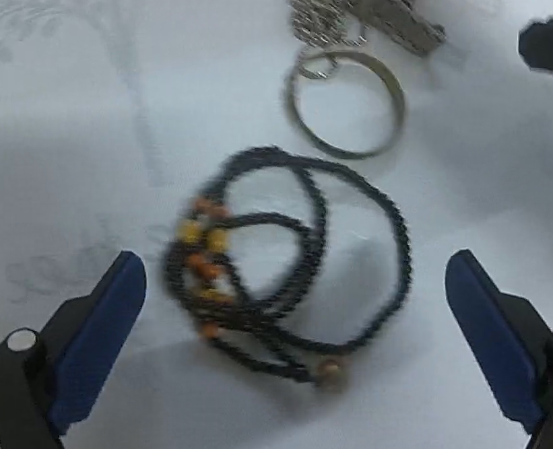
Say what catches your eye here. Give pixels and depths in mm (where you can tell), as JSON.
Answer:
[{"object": "silver bangle", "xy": [348, 111]}, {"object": "black bead necklace", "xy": [287, 246]}, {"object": "metal watch", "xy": [375, 3], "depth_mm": 163}]

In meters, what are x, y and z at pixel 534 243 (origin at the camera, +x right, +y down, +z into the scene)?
(0.111, 0.013, 0.155)

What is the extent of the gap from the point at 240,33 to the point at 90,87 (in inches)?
2.63

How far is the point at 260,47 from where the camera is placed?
161mm

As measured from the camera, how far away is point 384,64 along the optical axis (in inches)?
6.58

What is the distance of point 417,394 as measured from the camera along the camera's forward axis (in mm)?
134

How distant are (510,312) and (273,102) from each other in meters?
0.114

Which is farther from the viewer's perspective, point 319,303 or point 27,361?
point 319,303

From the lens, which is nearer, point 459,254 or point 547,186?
point 459,254

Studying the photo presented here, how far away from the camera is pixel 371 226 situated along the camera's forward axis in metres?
0.148

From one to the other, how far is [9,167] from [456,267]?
0.157 meters

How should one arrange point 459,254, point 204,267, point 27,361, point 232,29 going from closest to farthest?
1. point 27,361
2. point 459,254
3. point 204,267
4. point 232,29

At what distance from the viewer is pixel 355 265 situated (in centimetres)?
14.4

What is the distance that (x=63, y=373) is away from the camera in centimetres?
7.2

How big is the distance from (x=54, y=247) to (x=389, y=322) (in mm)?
119

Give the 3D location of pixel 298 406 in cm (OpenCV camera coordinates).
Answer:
(0.6, 6.1, 12.9)

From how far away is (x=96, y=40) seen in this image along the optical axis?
0.496 ft

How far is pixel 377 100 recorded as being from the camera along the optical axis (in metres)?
0.163
